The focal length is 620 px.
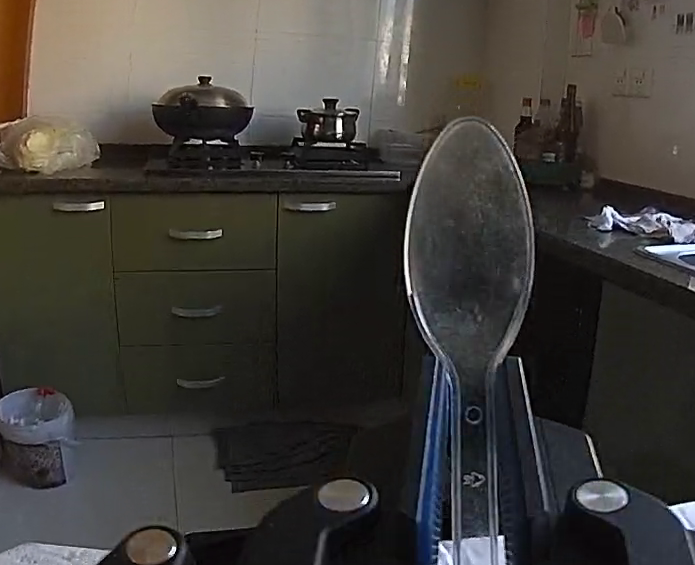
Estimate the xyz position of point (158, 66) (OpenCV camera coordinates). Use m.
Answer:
(-0.686, -0.729, 1.998)

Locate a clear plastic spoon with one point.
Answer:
[470, 232]

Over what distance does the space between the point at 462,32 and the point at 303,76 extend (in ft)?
2.17

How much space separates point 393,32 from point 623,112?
0.96 meters

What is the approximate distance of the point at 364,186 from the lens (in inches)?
68.72

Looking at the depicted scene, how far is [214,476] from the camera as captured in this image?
1658mm

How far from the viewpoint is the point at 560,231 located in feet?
3.65

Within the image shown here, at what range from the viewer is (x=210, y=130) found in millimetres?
1776

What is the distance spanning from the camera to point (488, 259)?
0.12m

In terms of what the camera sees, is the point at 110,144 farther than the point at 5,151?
Yes

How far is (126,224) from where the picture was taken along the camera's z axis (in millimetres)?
1604

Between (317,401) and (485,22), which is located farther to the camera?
(485,22)

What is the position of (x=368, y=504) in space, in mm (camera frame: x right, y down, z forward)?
(2, 30, 81)

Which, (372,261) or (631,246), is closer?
(631,246)

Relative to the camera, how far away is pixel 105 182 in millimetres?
1560

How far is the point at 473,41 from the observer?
226.7 cm

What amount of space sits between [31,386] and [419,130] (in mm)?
1658

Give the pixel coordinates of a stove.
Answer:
(273, 156)

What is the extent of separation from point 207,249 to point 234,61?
2.549ft
